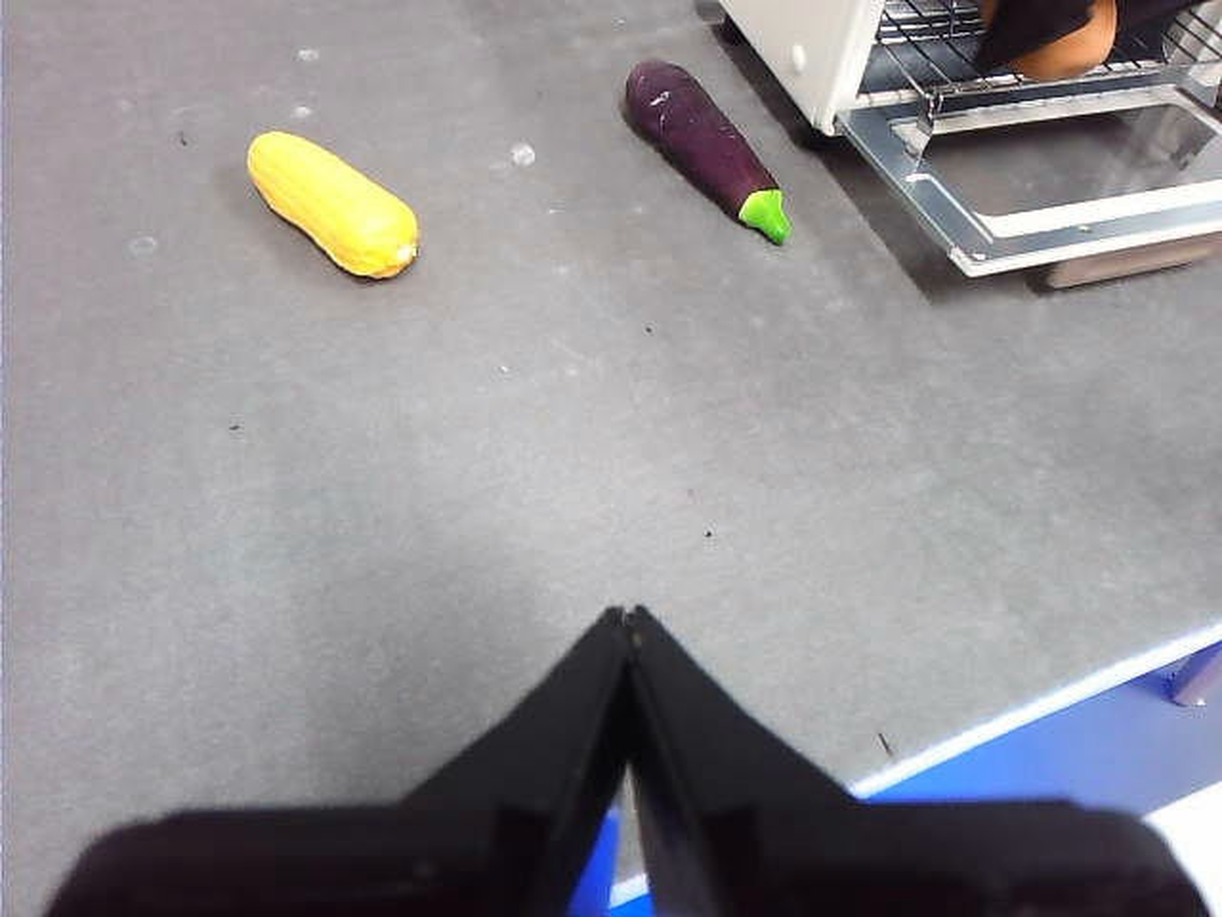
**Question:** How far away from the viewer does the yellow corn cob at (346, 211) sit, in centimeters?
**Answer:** 46.6

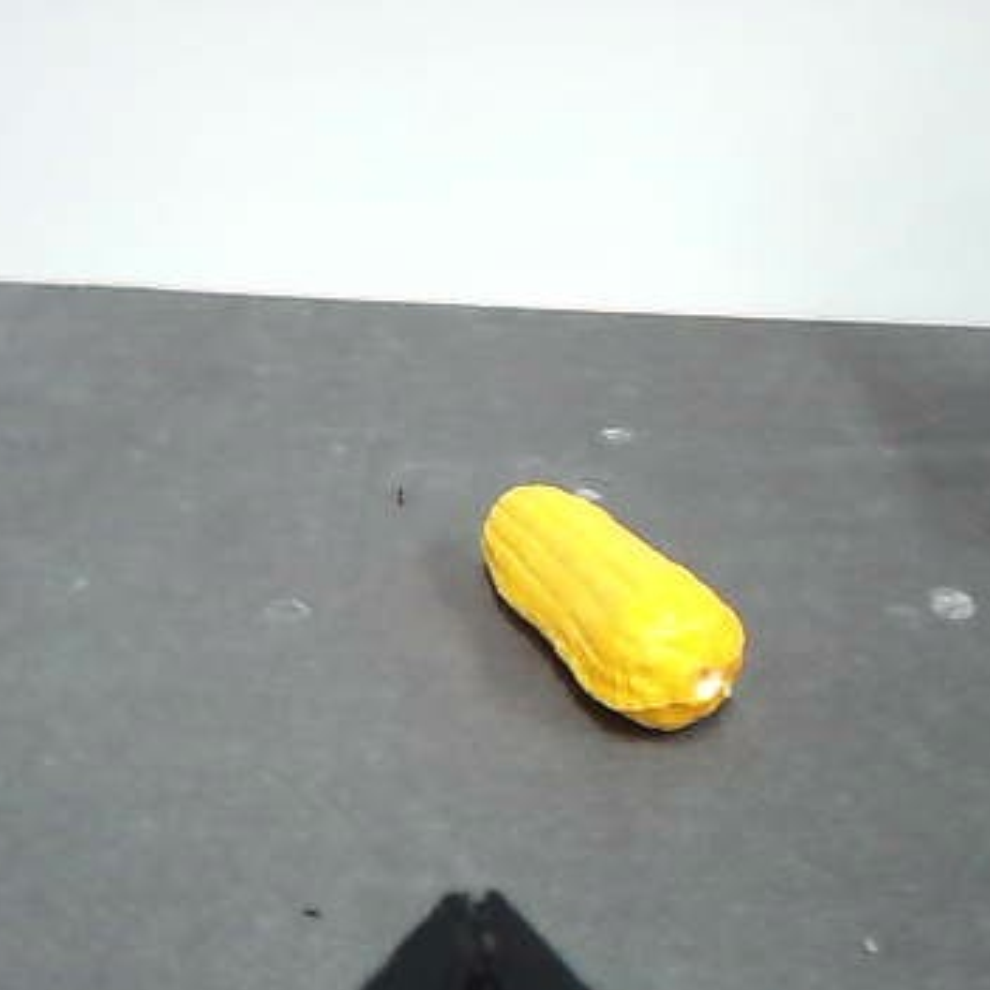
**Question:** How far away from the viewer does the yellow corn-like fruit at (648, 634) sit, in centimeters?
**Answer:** 36.1

